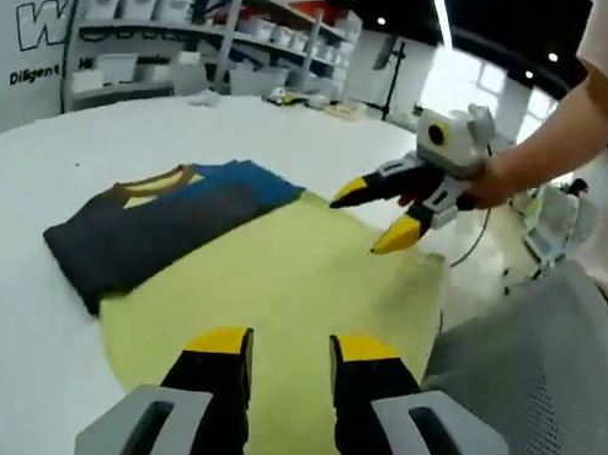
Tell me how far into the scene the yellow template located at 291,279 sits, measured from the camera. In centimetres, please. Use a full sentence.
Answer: The scene depth at the yellow template located at 291,279 is 26.3 cm.
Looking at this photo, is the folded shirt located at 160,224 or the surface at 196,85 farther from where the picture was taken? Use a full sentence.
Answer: Comparing the surface at 196,85 and the folded shirt located at 160,224, the more distant object is the surface at 196,85.
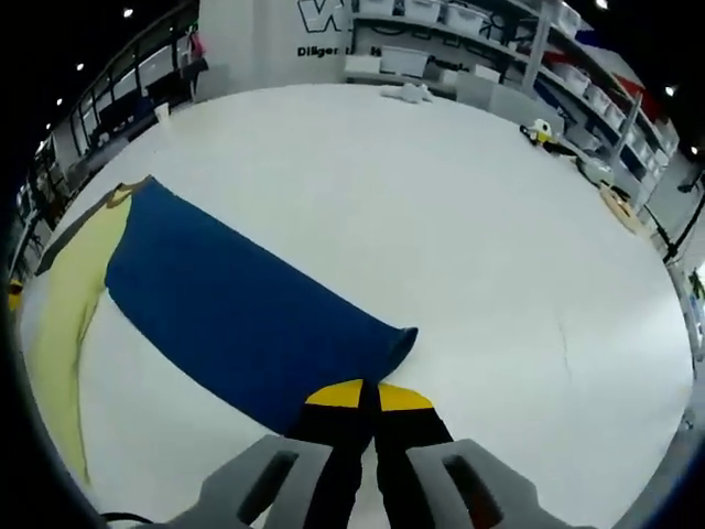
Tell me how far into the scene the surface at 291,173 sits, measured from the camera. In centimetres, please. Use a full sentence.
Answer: The scene depth at the surface at 291,173 is 23.4 cm.
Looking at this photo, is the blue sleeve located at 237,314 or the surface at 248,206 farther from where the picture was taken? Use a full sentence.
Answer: Comparing the surface at 248,206 and the blue sleeve located at 237,314, the more distant object is the surface at 248,206.
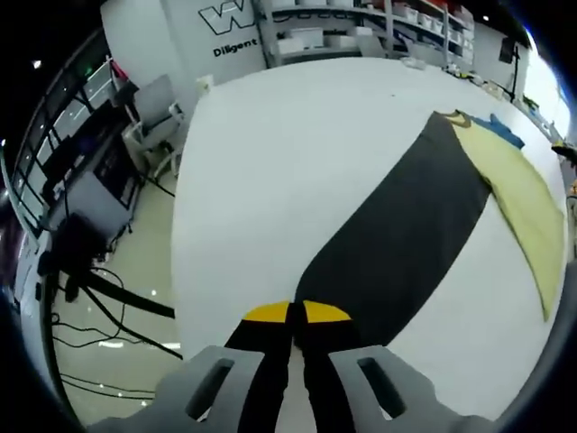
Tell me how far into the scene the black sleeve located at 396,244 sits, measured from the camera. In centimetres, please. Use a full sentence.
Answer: The scene depth at the black sleeve located at 396,244 is 15.7 cm.
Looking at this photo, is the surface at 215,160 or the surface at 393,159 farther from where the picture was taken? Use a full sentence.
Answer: Comparing the surface at 393,159 and the surface at 215,160, the more distant object is the surface at 215,160.
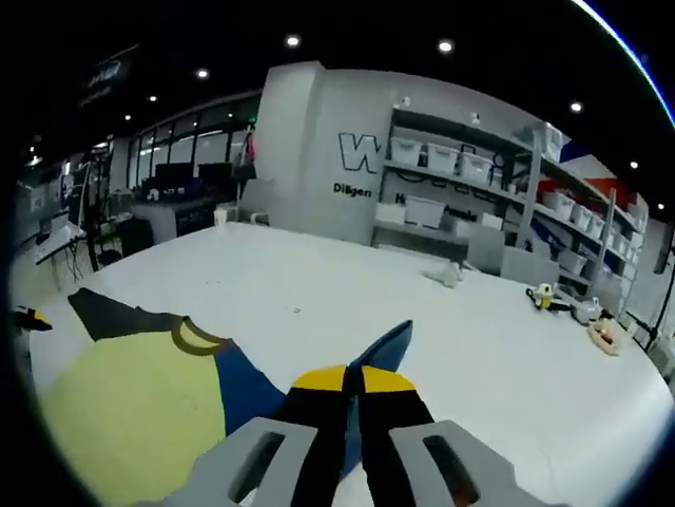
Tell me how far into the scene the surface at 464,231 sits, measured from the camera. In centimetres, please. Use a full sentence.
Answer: The scene depth at the surface at 464,231 is 192.7 cm.
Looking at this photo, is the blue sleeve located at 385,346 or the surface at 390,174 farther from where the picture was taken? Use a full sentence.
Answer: Comparing the surface at 390,174 and the blue sleeve located at 385,346, the more distant object is the surface at 390,174.
